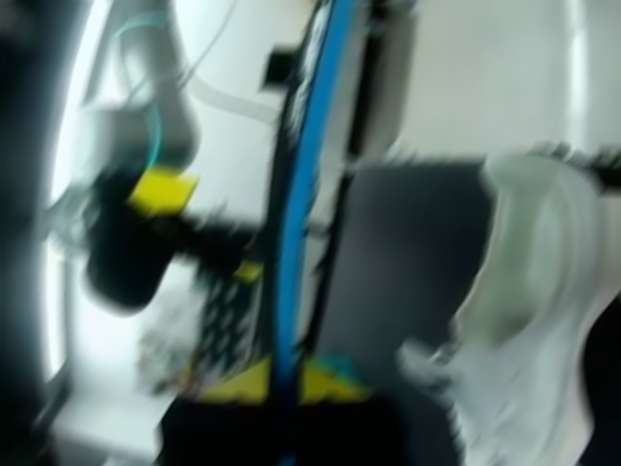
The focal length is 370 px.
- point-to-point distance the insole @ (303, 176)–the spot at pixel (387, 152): 267 centimetres
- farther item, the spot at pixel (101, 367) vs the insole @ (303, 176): The spot at pixel (101, 367)
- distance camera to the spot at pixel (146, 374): 323 centimetres
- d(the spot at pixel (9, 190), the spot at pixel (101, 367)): 201 centimetres
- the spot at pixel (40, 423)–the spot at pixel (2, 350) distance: 83 centimetres
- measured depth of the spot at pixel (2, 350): 247 centimetres
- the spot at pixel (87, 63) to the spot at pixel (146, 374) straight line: 294 centimetres
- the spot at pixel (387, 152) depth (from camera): 263 centimetres
